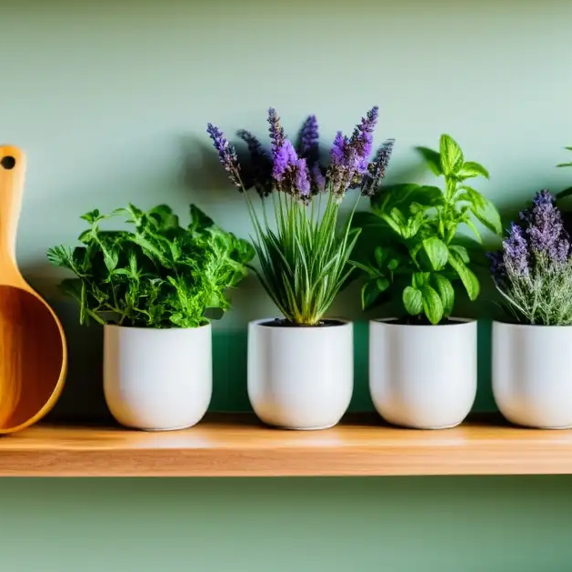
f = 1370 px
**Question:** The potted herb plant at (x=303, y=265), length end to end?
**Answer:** 0.28 meters

